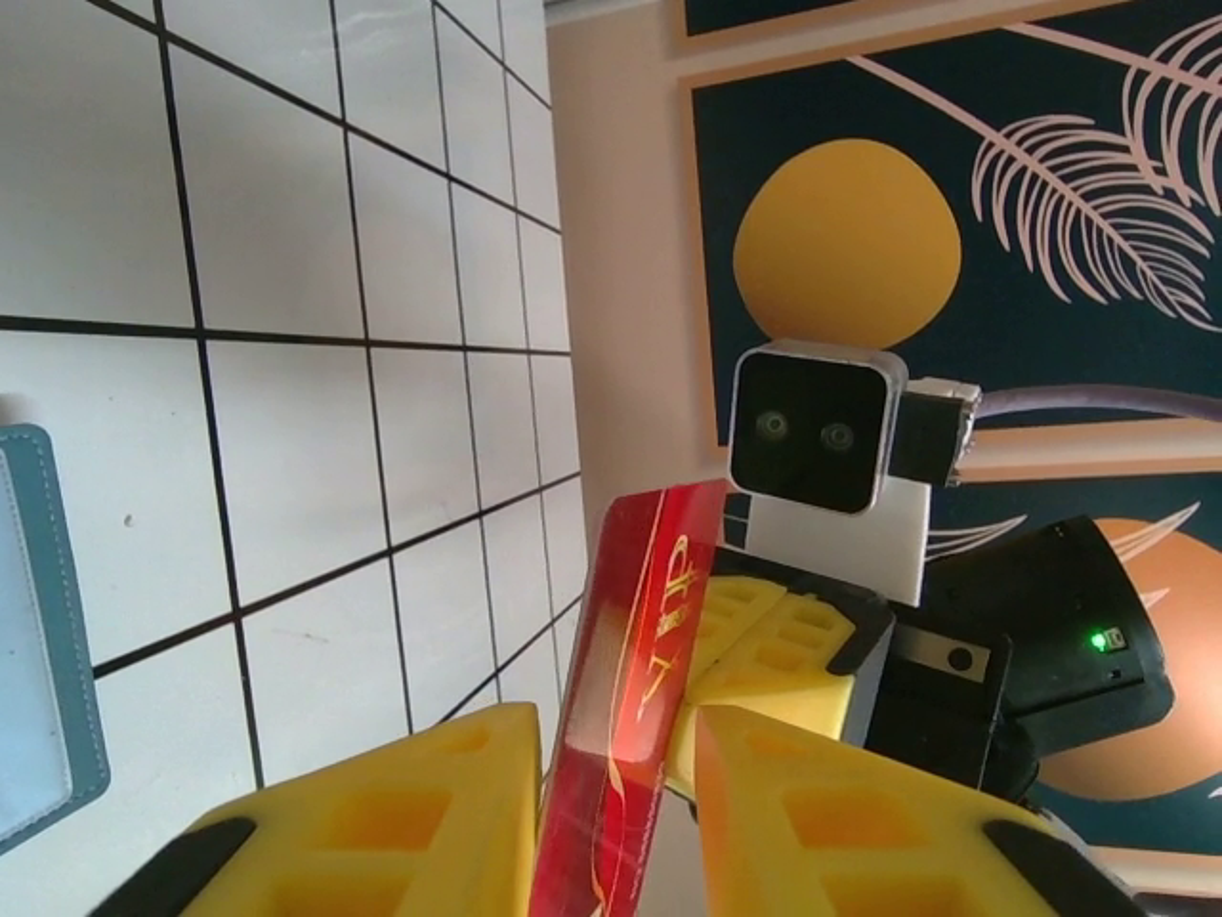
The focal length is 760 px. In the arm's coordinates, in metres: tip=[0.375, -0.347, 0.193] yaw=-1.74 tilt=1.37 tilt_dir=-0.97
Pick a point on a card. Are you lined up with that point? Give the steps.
Card: at (640, 690)
Going straight down, the gripper lands: left of the picture
Gap right in the picture ≈ 0.015 m
Gap up in the picture ≈ 0.006 m
Picture right, in the arm's axes = (cos(yaw), sin(yaw)) = (cos(-1.74), sin(-1.74)) = (-0.168, -0.986)
Picture up, in the arm's axes = (-sin(yaw), cos(yaw)) = (0.986, -0.168)
Move = gap right × picture right + gap up × picture up = 0.015 × (-0.168, -0.986) + 0.006 × (0.986, -0.168) = (0.003, -0.016) m
New position = tip + move = (0.375, -0.347) + (0.003, -0.016) = (0.378, -0.363) m
Distance to move = √(0.003² + (-0.016)²) = 0.016 m
Lined up (within 0.02 m)? 0.016 < 0.02, so yes
